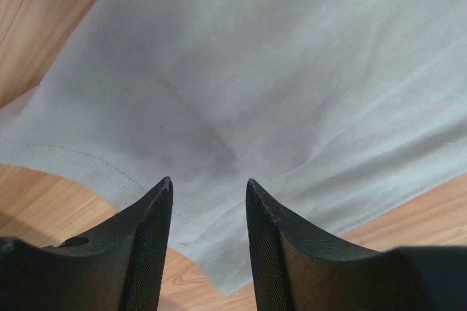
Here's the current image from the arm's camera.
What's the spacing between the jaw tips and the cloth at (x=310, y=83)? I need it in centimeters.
6.7
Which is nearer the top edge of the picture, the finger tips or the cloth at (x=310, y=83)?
the cloth at (x=310, y=83)
